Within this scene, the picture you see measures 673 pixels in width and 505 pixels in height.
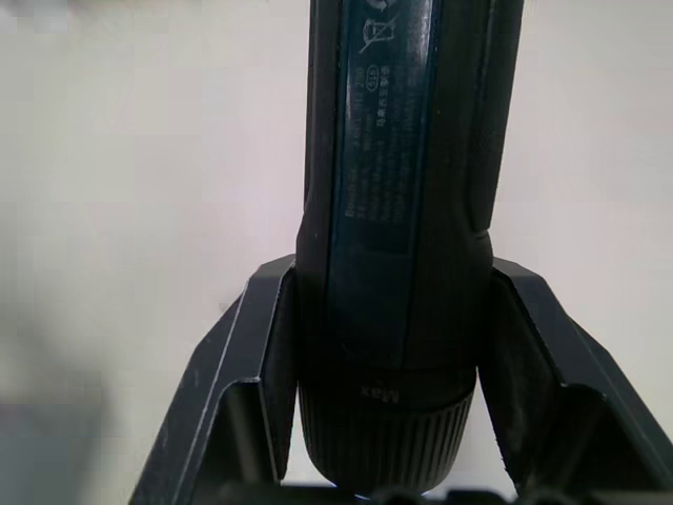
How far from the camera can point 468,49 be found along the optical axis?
6.0cm

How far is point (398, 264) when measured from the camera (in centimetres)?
6.7

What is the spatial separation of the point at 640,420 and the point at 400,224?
0.043 meters

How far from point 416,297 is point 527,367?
0.020 m

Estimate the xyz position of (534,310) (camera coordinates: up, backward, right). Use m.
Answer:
(-0.010, -0.066, 0.032)

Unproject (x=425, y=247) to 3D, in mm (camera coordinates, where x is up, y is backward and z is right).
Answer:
(0, -66, 14)

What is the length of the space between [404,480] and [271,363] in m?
0.042

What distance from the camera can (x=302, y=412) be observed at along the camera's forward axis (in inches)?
3.54

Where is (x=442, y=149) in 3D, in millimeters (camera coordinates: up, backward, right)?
(15, -63, 16)

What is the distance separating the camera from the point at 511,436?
2.72 inches

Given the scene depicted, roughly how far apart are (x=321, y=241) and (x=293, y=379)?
0.097 ft

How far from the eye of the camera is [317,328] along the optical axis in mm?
76

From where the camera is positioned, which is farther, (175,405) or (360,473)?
(360,473)

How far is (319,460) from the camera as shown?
0.293ft

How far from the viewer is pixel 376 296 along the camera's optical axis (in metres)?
0.069

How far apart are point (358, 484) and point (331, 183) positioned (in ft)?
0.200

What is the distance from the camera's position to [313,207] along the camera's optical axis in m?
0.072

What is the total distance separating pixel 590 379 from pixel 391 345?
0.030 m

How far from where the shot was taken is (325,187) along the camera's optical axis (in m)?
0.069
